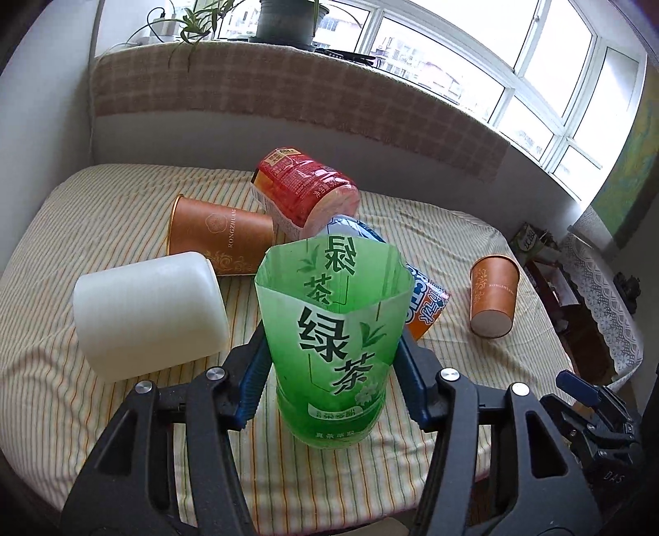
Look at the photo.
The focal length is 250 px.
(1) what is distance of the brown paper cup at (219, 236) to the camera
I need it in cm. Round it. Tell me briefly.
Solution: That's 18 centimetres.
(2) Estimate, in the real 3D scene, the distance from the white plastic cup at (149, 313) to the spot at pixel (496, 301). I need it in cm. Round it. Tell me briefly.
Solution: About 30 centimetres.
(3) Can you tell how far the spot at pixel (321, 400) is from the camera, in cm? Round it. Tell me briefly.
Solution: It's roughly 9 centimetres from the lens.
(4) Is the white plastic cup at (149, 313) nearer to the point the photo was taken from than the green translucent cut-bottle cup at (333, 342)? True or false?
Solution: false
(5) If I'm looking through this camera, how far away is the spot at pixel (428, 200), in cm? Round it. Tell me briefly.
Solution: Roughly 55 centimetres from the viewpoint.
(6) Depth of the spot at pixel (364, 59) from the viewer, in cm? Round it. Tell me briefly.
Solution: Looks like 61 centimetres.
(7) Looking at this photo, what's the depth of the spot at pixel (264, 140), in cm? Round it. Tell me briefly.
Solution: About 41 centimetres from the camera.
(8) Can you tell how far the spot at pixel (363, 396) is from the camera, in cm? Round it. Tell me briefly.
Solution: Approximately 10 centimetres.
